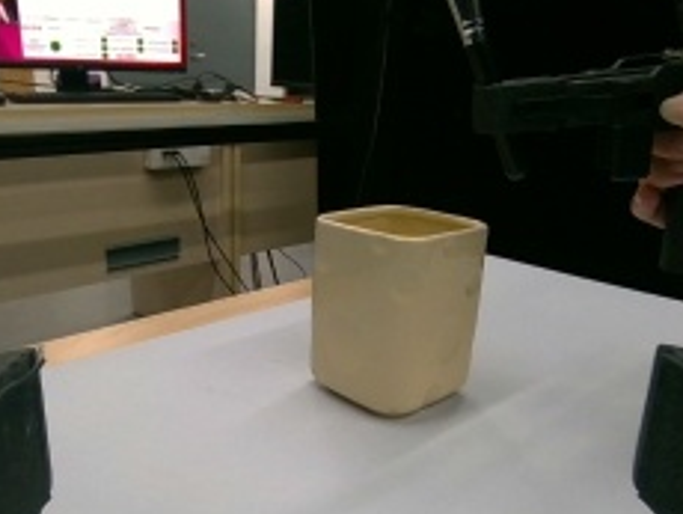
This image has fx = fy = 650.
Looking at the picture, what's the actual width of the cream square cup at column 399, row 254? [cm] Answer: Approximately 9.7 centimeters.
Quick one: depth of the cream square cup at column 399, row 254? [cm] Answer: Approximately 33.9 centimeters.
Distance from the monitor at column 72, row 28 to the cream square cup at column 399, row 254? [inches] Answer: Approximately 64.4 inches.
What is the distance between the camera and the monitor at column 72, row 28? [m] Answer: Approximately 1.666 meters.
